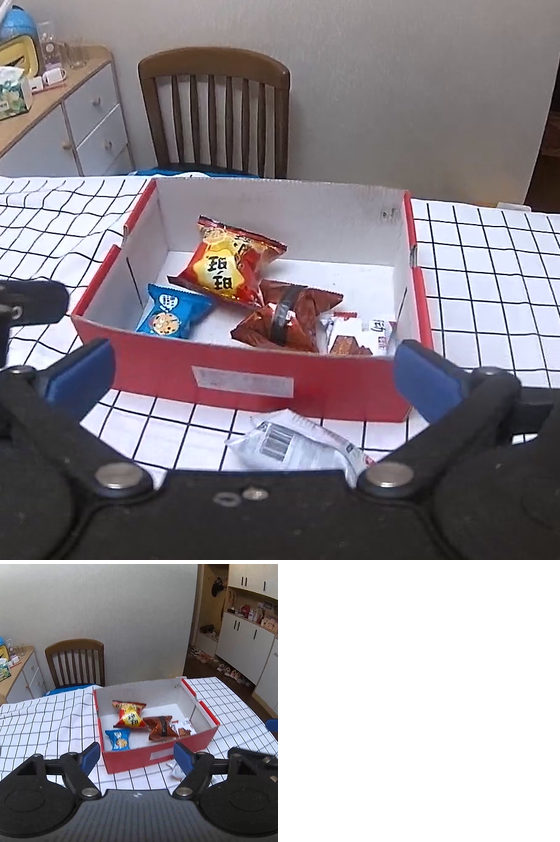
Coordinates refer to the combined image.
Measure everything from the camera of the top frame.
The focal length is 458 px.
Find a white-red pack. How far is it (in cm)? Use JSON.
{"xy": [356, 335], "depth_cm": 41.0}
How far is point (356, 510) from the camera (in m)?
0.05
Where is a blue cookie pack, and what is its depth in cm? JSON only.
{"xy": [168, 311], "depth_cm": 43.8}
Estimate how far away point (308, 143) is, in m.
1.31
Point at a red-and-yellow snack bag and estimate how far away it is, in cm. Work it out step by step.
Position in the image: (227, 270)
Opposite edges: (216, 295), (238, 227)
Size in the image = √((238 - 216)² + (295 - 227)²) = 71 px
True size ≈ 7.6 cm
Distance from the camera = focal length · true size / size in the image = 458 · 7.6 / 71 = 49.0 cm
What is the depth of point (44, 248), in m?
0.57
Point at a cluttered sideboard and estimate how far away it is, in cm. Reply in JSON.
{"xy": [52, 114], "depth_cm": 94.6}
